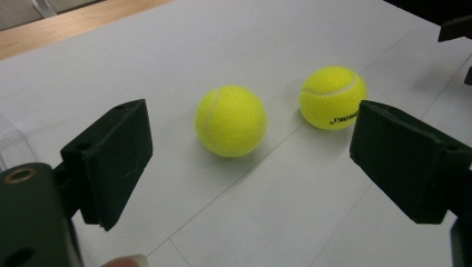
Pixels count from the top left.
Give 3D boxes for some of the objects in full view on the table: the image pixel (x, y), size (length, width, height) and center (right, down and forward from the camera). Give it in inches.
yellow tennis ball: [230, 120]; [2.3, 1.9, 2.5]; [-0.2, -0.1, 8.7] in

